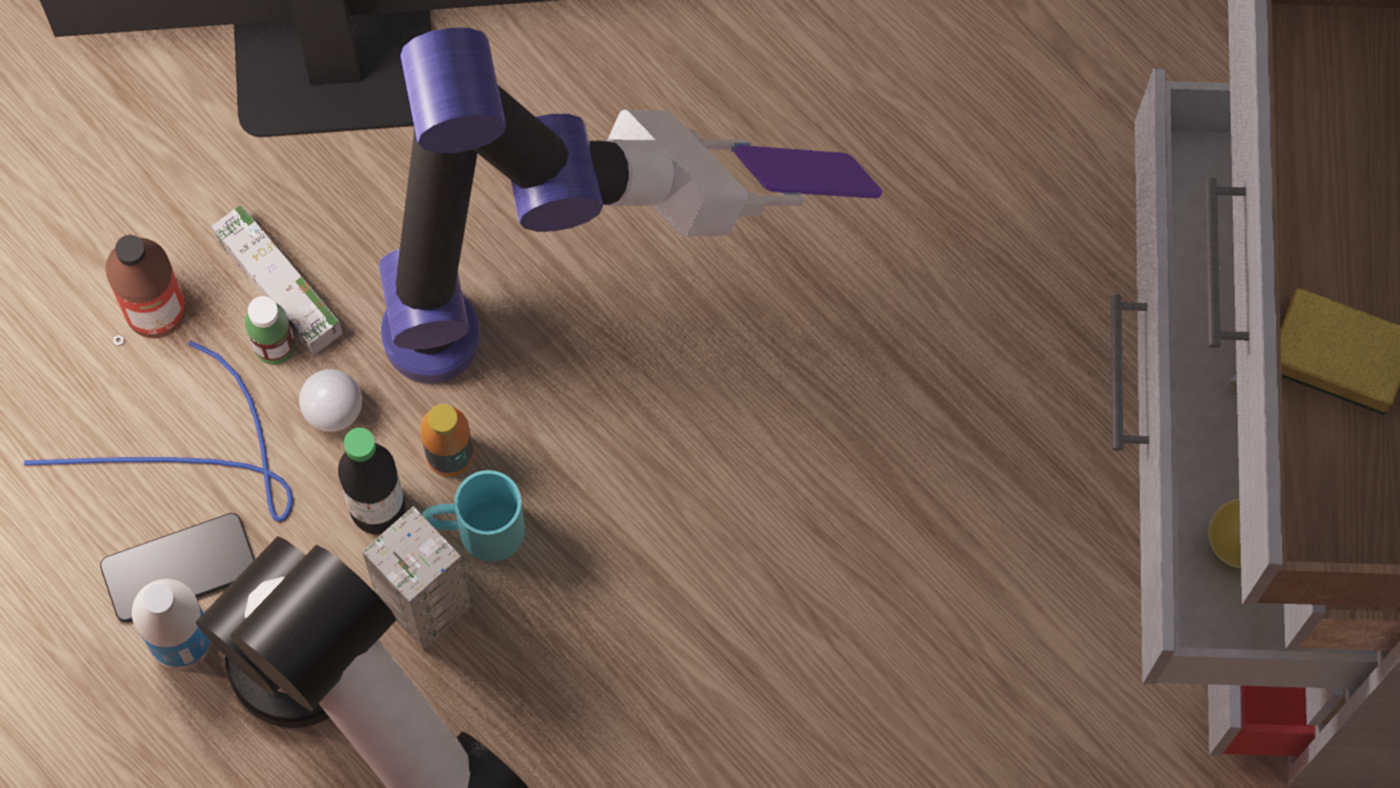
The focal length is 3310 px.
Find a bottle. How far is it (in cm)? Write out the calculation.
Position in the image: (170, 624)
Endpoints: (144, 640), (201, 609)
Span in pixels = sqrt((201 - 144)^2 + (640 - 609)^2) = 65 px
True span: about 6.5 cm
Depth = focal length * true span / span in pixels = 3310 * 6.5 / 65 = 331.0 cm
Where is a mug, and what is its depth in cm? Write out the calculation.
Position in the image: (485, 516)
Endpoints: (458, 489), (517, 548)
Span in pixels = sqrt((517 - 458)^2 + (548 - 489)^2) = 83 px
True span: about 8.9 cm
Depth = focal length * true span / span in pixels = 3310 * 8.9 / 83 = 354.9 cm
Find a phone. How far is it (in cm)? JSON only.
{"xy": [808, 172], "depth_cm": 337.1}
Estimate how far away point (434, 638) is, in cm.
349.3
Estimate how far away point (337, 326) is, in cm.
357.3
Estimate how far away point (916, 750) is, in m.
3.465
